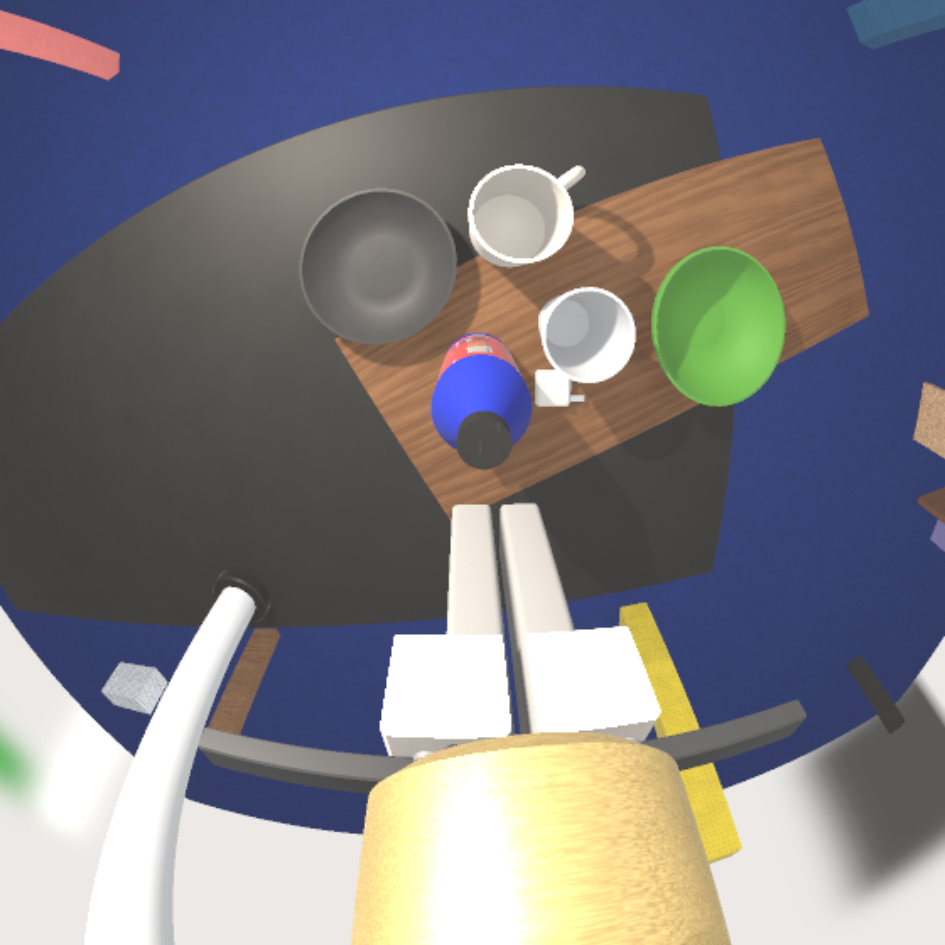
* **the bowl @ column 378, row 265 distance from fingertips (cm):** 32
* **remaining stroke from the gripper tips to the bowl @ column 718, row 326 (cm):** 28
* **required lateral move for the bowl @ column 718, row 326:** right
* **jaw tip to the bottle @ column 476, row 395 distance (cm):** 12
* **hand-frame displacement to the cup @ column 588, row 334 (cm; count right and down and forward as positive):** [+11, -4, +28]
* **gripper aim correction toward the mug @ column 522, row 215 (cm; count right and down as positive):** [+4, -15]
